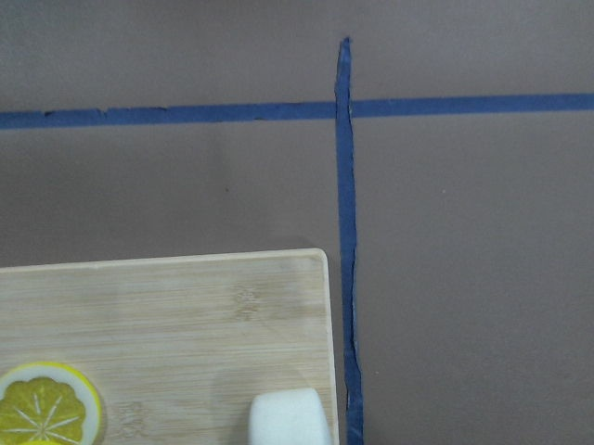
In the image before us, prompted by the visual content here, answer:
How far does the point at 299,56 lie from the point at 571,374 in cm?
23.8

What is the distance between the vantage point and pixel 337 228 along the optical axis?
0.796 feet

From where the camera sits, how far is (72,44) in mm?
239

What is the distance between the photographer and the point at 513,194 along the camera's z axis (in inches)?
9.70

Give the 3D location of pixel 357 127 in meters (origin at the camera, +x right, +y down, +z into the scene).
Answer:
(0.034, -0.055, 0.243)

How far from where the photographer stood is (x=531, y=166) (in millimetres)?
247

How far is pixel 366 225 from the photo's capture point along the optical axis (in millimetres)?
243

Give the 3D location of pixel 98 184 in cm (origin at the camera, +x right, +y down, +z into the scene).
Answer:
(-11.0, -2.3, 23.9)

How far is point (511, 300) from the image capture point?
0.807ft

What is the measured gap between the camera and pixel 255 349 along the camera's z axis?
0.744 feet

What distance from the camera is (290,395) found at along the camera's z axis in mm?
216

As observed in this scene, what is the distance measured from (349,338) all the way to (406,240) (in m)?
0.064

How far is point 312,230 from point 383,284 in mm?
50

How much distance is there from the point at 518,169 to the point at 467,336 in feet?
0.327

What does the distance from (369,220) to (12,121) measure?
8.09 inches

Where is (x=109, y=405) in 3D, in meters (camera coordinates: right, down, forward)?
(-0.098, 0.094, 0.224)

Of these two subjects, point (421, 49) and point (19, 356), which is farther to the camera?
point (421, 49)

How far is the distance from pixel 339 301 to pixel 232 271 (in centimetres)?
6.2

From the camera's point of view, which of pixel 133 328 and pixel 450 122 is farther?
pixel 450 122

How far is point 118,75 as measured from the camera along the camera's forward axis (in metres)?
0.239
